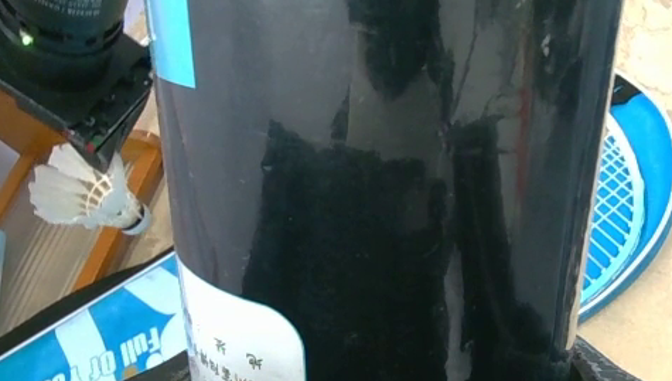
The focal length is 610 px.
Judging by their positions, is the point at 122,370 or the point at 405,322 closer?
the point at 405,322

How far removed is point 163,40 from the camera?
0.256ft

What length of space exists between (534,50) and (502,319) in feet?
0.112

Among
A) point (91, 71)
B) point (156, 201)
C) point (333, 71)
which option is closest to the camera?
point (333, 71)

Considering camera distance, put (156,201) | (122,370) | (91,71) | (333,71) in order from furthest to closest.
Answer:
(156,201)
(122,370)
(91,71)
(333,71)

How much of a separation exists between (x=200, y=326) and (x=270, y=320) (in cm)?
1.5

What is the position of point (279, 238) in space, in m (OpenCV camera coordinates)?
(-0.006, 0.006, 0.074)

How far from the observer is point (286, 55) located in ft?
0.221

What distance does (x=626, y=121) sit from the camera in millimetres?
387

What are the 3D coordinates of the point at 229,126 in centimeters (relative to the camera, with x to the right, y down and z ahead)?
(-1.2, -0.7, 7.3)

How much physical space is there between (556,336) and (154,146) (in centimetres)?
54.6

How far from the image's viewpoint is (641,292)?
1.120 feet

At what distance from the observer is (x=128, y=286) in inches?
19.56

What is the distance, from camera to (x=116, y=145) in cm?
42.6

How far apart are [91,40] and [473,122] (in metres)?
0.315

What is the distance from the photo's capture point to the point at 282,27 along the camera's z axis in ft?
0.219

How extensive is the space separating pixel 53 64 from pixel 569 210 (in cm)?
33.3

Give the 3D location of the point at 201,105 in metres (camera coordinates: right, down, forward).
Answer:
(-0.015, -0.010, 0.075)

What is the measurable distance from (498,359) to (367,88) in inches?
1.58

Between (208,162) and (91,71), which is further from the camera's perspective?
(91,71)

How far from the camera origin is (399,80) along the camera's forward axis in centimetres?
6.6

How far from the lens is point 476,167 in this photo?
0.228ft

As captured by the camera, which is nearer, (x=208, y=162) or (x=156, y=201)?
(x=208, y=162)
